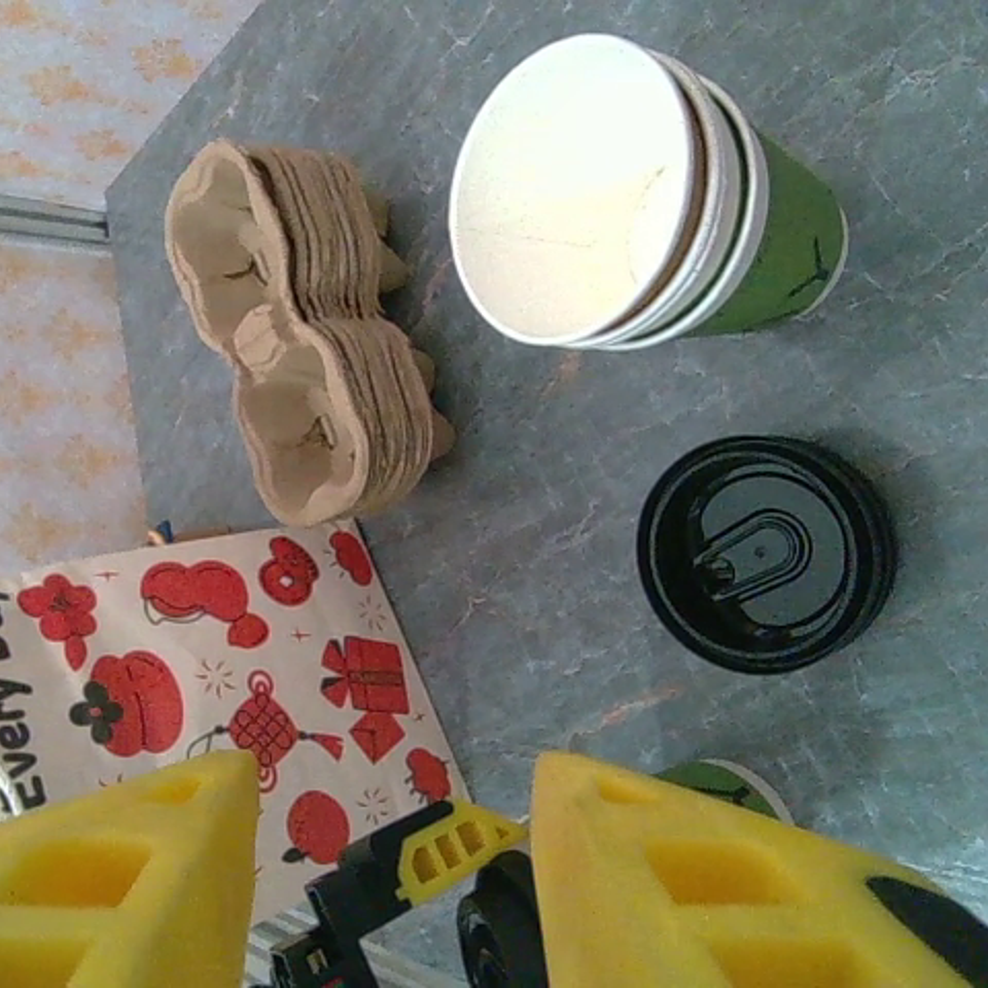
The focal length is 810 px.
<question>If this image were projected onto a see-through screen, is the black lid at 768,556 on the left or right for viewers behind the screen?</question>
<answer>left</answer>
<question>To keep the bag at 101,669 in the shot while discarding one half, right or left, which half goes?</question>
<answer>right</answer>
